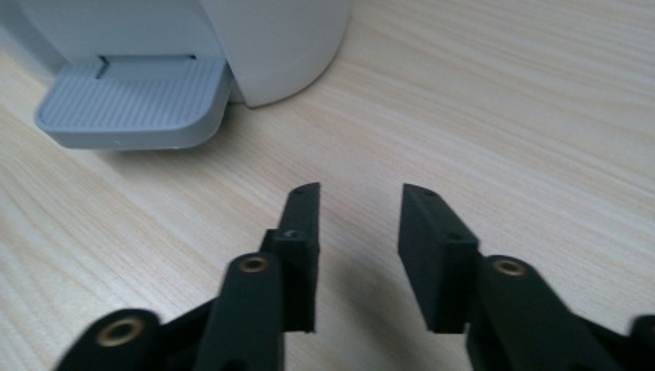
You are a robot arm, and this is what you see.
What is the distance between the camera and pixel <246, 110>?
=> 16.1 cm
Give the depth of the pedal located at <130, 99> relative to the camera.
=> 12.7 cm
How far is pixel <624, 285> from where the picture was taken?
=> 11.5 cm
Estimate depth: pixel <492, 85>.
=> 16.1 cm
Quick one: depth of pixel <201, 313>?
=> 6.4 cm
How much is the distance from pixel <246, 110> to pixel <492, 85>?
=> 11.9 cm
